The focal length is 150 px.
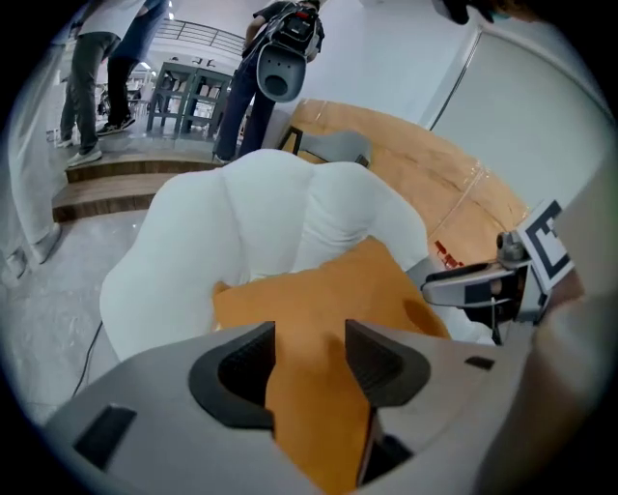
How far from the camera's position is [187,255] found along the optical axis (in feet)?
0.72

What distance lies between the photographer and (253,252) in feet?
1.14

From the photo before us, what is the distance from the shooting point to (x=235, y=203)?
0.30m

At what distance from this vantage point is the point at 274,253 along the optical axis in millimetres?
379

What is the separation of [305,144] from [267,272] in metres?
0.85

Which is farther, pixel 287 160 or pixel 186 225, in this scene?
pixel 287 160

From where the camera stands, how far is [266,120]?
909 mm

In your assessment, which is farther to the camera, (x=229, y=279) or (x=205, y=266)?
(x=229, y=279)

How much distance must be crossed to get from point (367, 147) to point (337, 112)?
486 millimetres

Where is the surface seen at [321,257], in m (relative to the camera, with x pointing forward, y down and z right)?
(0.416, 0.030, 0.031)

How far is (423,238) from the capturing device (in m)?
0.40

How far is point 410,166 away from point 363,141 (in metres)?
0.32

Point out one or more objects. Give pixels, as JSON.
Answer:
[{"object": "orange fabric", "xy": [327, 300]}]

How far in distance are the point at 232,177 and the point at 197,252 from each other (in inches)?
7.13

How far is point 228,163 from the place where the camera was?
990 millimetres

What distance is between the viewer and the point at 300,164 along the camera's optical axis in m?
0.36

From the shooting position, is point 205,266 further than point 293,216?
No

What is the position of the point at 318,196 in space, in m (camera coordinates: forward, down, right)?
(0.386, -0.138, 0.021)
